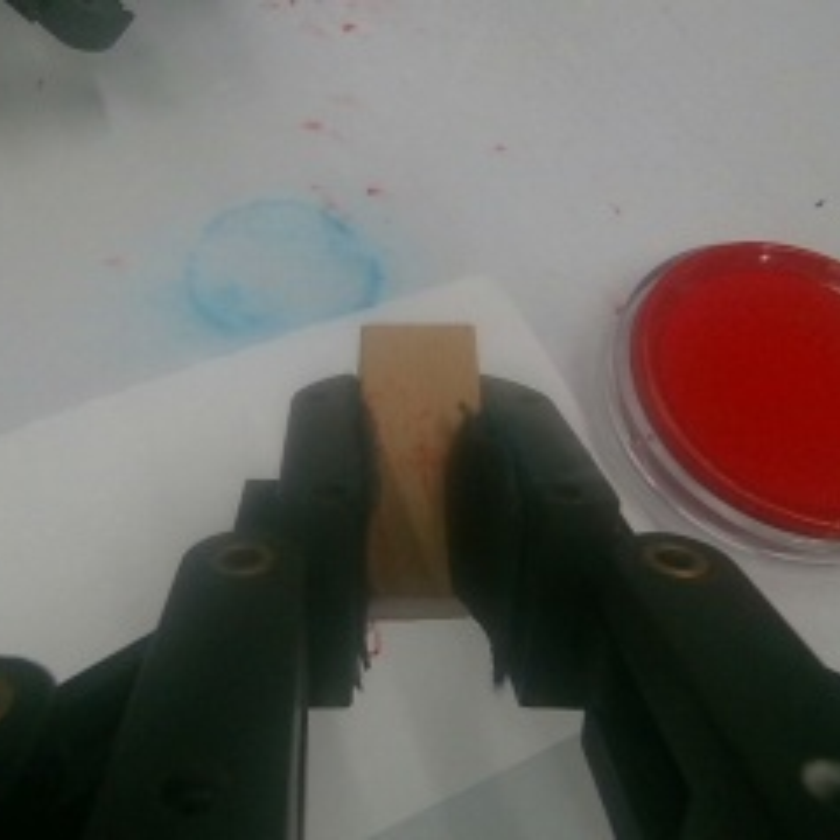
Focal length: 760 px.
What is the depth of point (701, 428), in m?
0.163
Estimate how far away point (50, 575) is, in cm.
15.3
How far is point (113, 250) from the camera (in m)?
0.192
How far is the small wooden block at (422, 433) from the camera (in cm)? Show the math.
True span ≈ 3.9 cm
Edge pixels: (417, 327), (432, 617)
Span in the image = sqrt((432 - 417)^2 + (617 - 327)^2) = 290 px
Depth = focal length * true span / span in the image = 760 * 3.9 / 290 = 10.2 cm
